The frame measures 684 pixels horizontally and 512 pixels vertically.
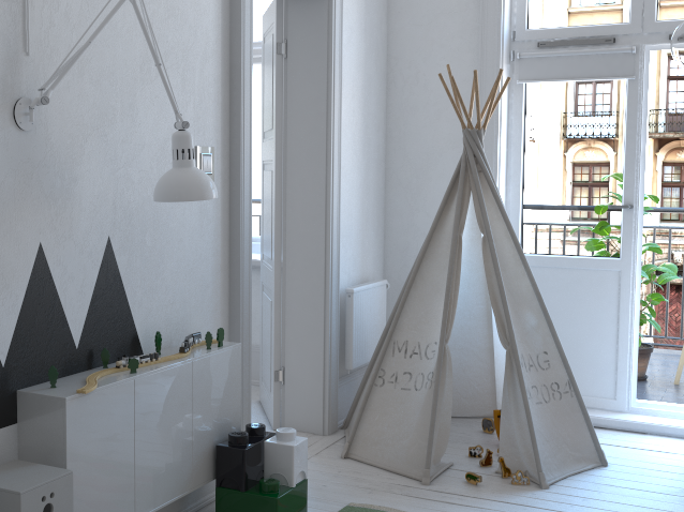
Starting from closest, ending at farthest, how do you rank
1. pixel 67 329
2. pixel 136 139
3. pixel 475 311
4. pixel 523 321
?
pixel 67 329 → pixel 136 139 → pixel 523 321 → pixel 475 311

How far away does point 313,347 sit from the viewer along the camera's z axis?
14.7 ft

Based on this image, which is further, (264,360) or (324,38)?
(264,360)

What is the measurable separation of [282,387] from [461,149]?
1.54 m

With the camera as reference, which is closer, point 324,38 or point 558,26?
point 324,38

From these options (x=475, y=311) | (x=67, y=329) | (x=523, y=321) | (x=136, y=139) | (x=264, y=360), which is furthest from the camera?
(x=264, y=360)

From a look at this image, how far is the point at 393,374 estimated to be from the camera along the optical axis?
4.19 meters

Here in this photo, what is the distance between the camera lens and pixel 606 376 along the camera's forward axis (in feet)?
16.1

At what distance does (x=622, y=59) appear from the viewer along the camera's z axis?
474cm

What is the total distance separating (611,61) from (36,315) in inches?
127

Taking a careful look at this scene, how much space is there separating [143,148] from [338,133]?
1498mm

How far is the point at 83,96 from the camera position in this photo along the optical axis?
2.81 meters

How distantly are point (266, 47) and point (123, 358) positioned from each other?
234 cm

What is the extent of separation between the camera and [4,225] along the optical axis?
2532mm

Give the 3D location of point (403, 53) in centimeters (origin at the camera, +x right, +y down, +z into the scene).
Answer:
(32, -107, 506)

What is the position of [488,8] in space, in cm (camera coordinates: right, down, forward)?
(73, -124, 483)

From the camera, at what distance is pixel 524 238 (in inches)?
198

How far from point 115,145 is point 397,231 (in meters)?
2.42

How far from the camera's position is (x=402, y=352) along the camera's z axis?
13.8ft

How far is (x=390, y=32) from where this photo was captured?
508 centimetres

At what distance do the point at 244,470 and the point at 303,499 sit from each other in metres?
0.28

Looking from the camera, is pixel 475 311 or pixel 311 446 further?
pixel 475 311

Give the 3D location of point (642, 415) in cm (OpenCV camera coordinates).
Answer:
(148, 79, 484)
